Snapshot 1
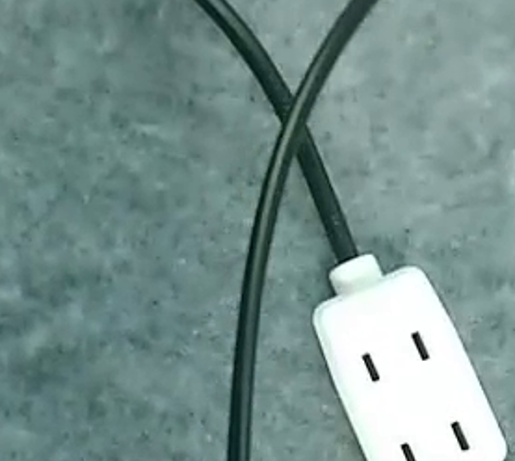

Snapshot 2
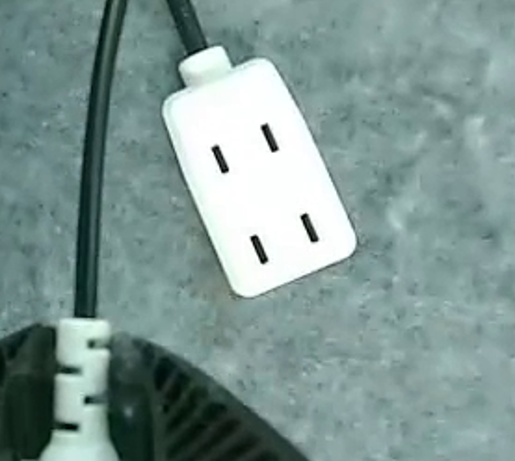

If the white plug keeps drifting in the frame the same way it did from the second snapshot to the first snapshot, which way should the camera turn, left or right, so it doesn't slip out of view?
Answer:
right
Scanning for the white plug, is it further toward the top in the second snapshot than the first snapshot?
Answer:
yes
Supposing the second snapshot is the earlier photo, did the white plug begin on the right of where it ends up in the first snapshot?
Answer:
no
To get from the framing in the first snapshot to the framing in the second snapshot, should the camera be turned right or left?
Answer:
right
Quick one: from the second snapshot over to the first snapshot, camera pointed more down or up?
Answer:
up
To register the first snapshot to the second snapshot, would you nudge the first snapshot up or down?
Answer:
up
